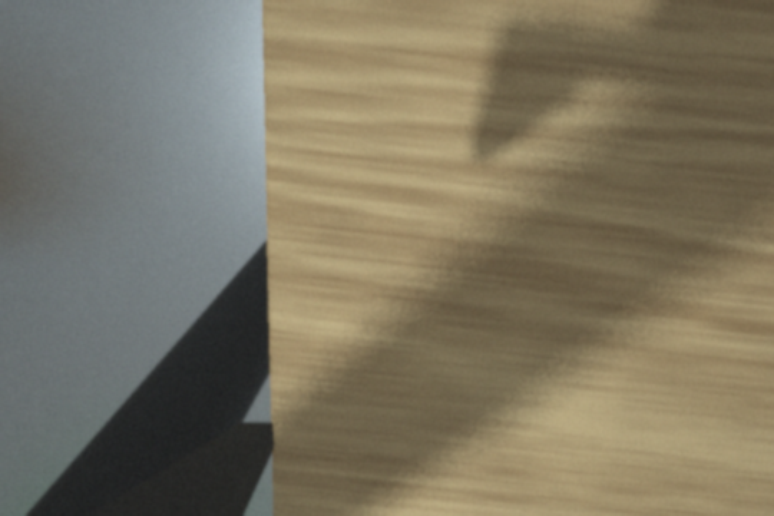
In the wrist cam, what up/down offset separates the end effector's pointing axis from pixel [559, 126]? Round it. up 6 cm
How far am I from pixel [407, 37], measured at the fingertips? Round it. about 14 cm
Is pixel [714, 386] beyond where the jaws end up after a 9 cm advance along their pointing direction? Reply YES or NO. YES
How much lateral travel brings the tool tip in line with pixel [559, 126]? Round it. right 2 cm
